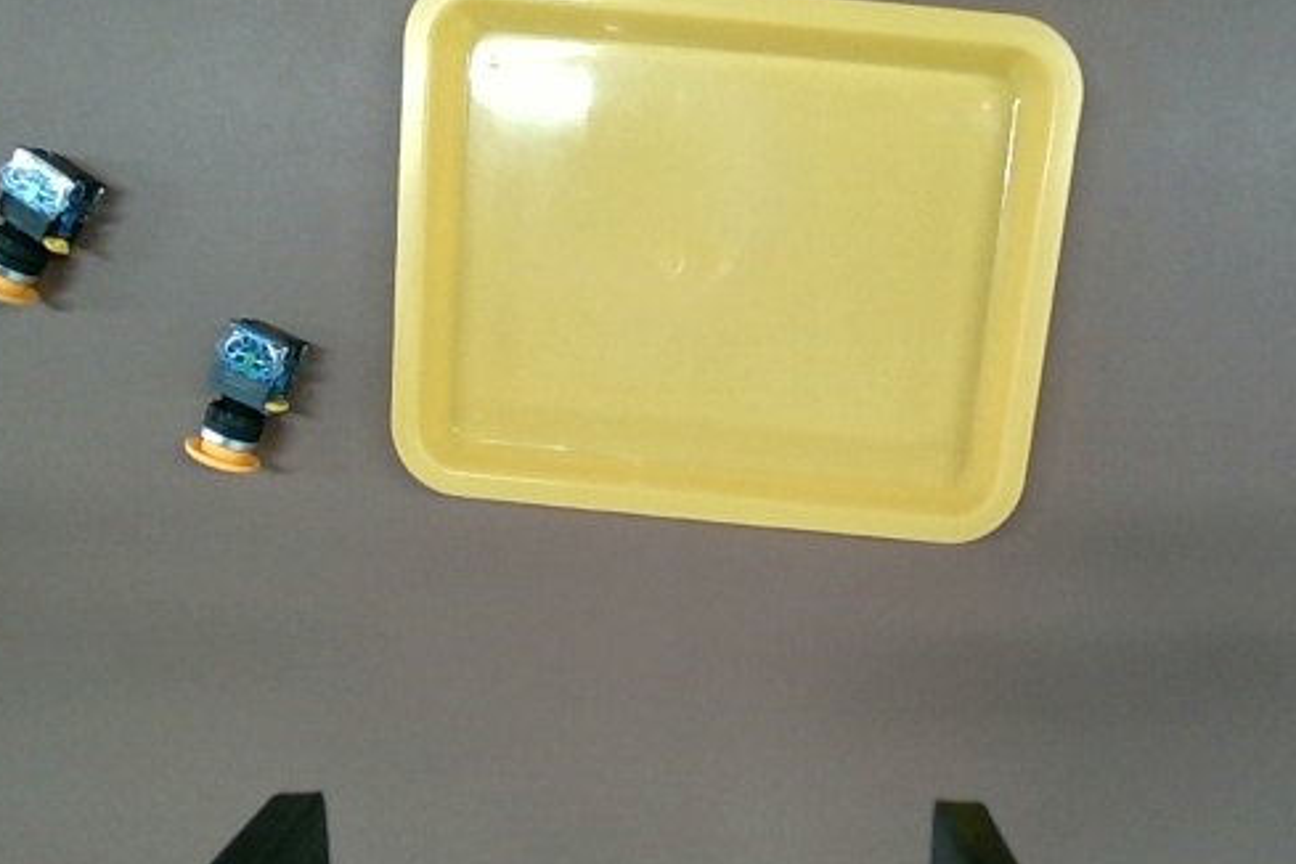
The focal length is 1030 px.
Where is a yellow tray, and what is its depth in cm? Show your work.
Location: (730, 239)
Edge pixels: (399, 225), (1054, 285)
Apparent span = √((1054 − 399)² + (285 − 225)²) = 658 px
Real span ≈ 33.2 cm
Depth = focal length × real span ÷ apparent span = 1030 × 33.2 ÷ 658 = 52.0 cm
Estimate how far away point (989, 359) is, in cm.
54.2
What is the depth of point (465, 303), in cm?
55.2
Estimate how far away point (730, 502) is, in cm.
54.4
